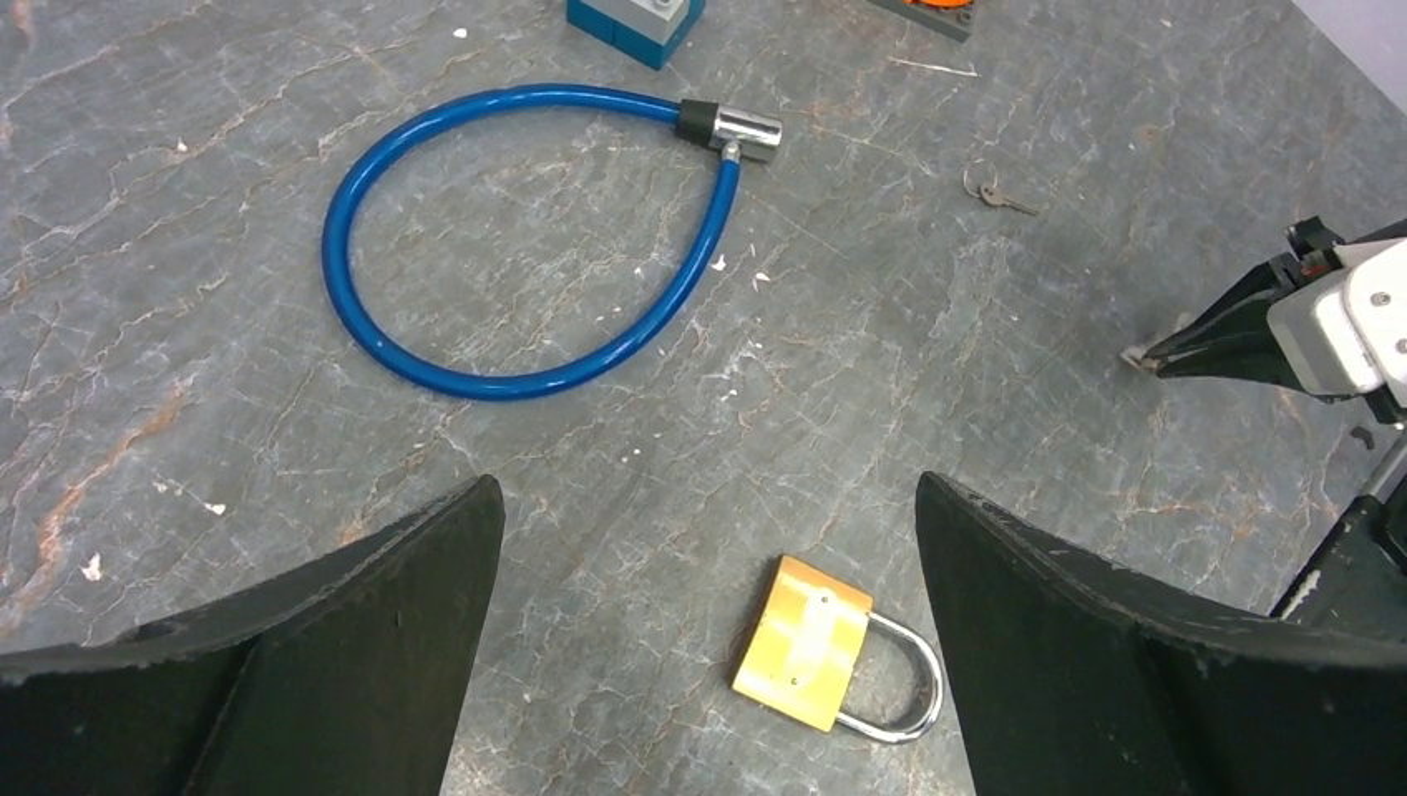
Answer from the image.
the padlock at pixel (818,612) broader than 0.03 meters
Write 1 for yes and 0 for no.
1
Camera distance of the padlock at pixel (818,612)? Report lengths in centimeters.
It's about 33.4 centimeters away.
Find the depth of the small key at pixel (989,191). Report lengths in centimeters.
Estimated at 46.1 centimeters.
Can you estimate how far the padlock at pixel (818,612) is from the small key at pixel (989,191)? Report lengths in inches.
They're about 11.6 inches apart.
